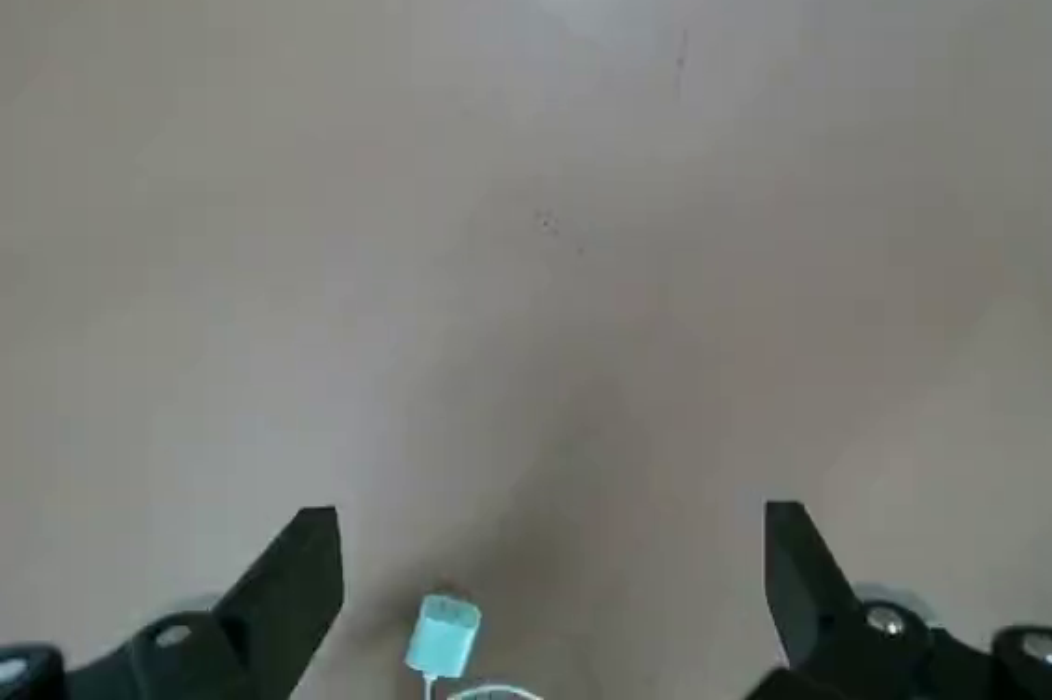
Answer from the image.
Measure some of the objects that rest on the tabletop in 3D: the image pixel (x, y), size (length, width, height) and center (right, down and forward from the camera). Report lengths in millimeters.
light blue charger adapter: [447, 628]; [50, 43, 28]; [-58, 204, 558] mm

